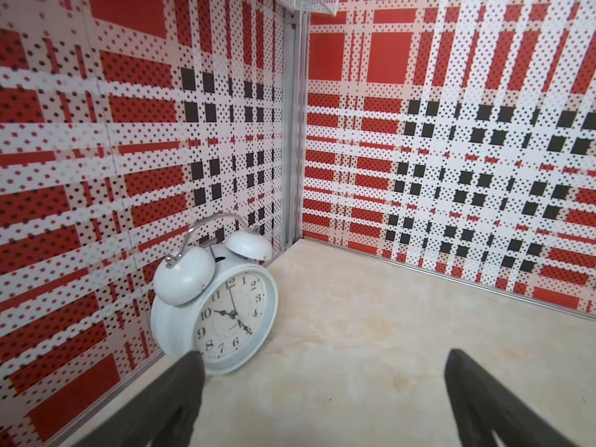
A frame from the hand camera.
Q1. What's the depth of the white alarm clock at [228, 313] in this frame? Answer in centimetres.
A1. approx. 25 centimetres

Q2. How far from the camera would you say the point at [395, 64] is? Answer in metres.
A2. approx. 0.41 metres

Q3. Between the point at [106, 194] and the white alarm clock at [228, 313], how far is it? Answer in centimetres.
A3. approx. 16 centimetres

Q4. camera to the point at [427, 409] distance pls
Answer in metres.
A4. approx. 0.23 metres

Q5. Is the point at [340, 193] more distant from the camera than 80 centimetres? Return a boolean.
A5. false

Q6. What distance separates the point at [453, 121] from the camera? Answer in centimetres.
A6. approx. 40 centimetres

